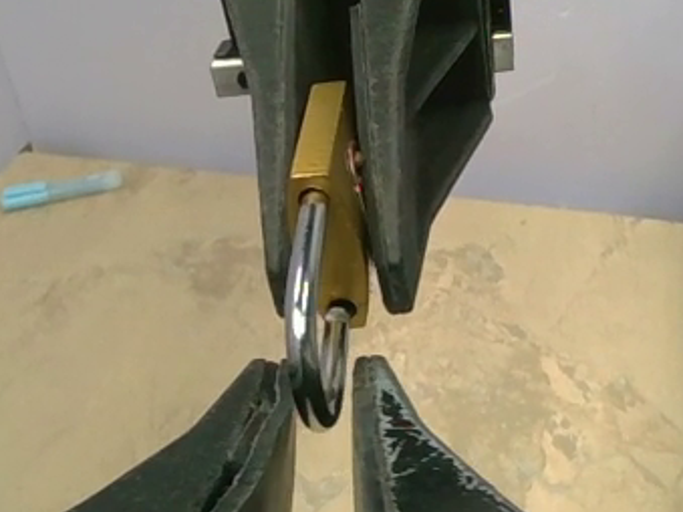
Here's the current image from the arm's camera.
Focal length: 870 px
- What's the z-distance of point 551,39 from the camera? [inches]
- About 28.6 in
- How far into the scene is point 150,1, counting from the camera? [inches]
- About 32.4 in
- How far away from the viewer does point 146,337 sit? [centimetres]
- About 70.5 cm
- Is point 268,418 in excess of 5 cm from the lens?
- Yes
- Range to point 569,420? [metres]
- About 0.605 m
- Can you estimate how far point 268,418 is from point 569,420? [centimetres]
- About 52.7 cm
